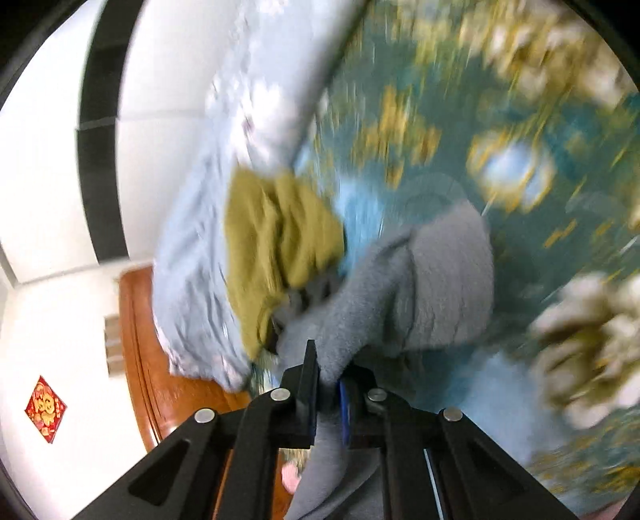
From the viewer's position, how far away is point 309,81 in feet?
0.996

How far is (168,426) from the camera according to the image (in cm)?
77.7

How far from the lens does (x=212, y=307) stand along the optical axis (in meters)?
0.758

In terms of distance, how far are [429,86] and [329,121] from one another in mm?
182

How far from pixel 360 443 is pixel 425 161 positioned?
10.28 inches

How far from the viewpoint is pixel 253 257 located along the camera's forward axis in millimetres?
423

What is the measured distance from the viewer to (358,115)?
0.287 m

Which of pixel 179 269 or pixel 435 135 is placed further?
pixel 179 269

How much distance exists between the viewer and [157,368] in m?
0.905

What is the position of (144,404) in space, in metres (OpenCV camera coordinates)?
(-0.804, 0.573, 0.797)

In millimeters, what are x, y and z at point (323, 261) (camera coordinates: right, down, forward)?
(3, -25, 360)

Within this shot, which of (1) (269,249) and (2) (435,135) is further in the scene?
(1) (269,249)

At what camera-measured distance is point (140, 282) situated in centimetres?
109.7

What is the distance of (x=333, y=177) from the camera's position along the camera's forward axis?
1.162 feet

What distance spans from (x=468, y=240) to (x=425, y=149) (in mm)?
157

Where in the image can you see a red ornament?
[45, 409]

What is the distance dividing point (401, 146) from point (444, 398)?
0.304 metres

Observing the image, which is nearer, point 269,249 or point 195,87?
point 269,249
